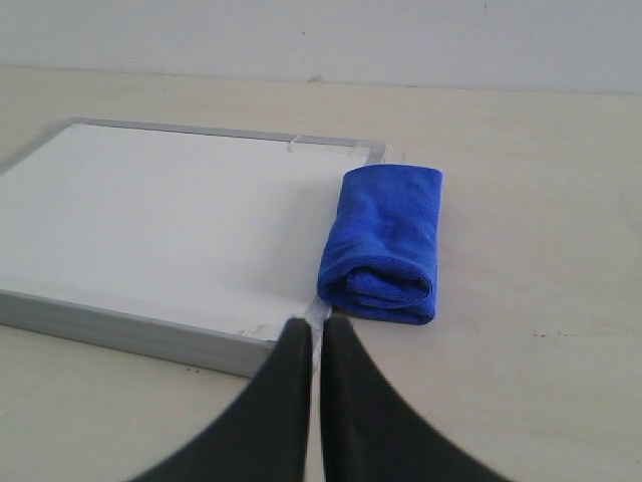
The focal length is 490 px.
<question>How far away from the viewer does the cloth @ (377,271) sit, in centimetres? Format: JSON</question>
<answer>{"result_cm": 32.8}</answer>
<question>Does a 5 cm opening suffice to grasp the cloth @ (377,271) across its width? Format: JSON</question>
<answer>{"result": false}</answer>
